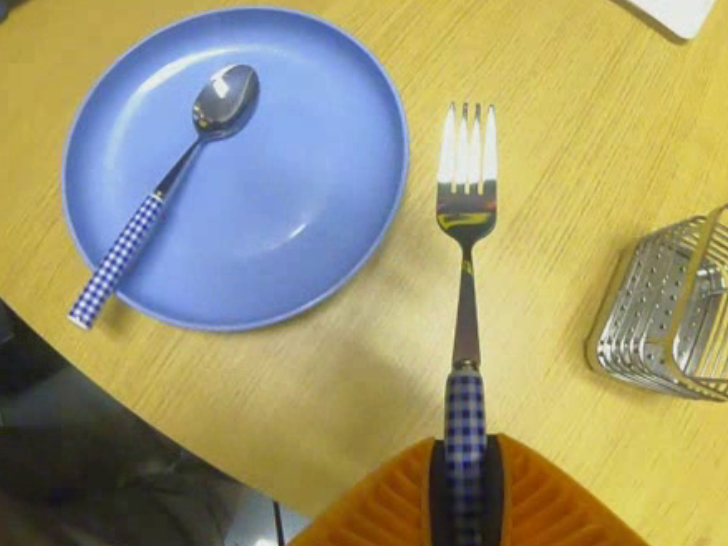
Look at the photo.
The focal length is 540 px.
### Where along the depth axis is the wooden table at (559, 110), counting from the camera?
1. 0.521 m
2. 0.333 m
2. 0.333 m

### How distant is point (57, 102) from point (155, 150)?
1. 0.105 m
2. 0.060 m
1. 0.105 m

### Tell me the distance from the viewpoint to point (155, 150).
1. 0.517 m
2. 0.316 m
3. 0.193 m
2. 0.316 m

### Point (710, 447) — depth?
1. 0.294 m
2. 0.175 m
1. 0.294 m

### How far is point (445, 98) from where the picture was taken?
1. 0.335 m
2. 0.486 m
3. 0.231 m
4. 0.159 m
1. 0.335 m

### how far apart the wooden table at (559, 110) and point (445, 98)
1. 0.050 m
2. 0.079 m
2. 0.079 m

